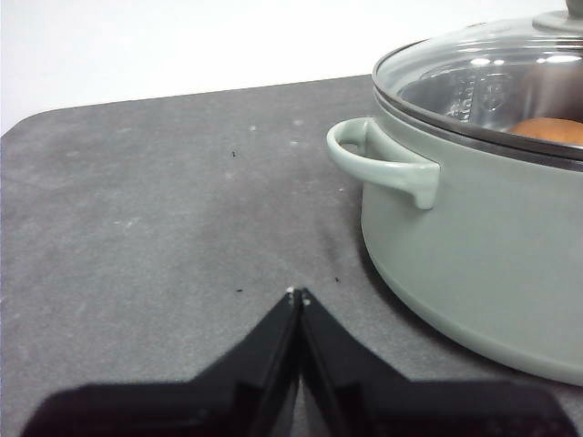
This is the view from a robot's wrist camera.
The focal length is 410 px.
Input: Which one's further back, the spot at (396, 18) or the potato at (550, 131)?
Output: spot at (396, 18)
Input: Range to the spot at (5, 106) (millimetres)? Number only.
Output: 703
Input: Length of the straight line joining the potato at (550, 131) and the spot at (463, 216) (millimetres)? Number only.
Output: 128
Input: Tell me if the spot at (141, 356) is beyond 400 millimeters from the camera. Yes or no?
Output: no
